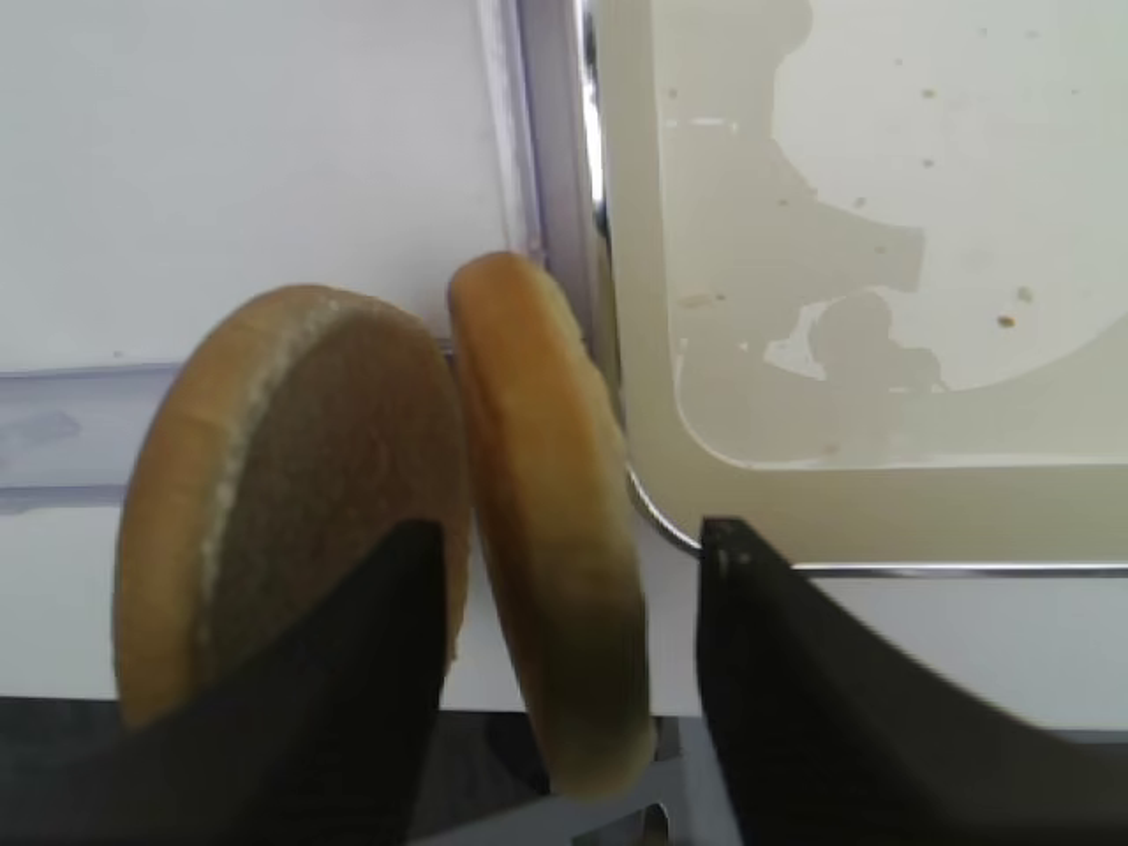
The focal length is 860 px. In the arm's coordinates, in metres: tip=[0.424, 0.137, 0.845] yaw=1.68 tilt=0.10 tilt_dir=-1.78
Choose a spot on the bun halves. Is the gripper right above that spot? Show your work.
Bun halves: at (547, 529)
Going straight down, the gripper lands at: (573, 580)
Gap right in the picture ≈ -0.001 m
Gap up in the picture ≈ 0.014 m
Picture right, in the arm's axes = (cos(yaw), sin(yaw)) = (cos(1.68), sin(1.68)) = (-0.109, 0.994)
Picture up, in the arm's axes = (-sin(yaw), cos(yaw)) = (-0.994, -0.109)
Move = gap right × picture right + gap up × picture up = -0.001 × (-0.109, 0.994) + 0.014 × (-0.994, -0.109) = (-0.014, -0.003) m
Goal = tip + move = (0.424, 0.137) + (-0.014, -0.003) = (0.410, 0.134) m
Length of the move = √((-0.014)² + (-0.003)²) = 0.014 m
Lined up (within 0.02 m)? 0.014 < 0.02, so yes
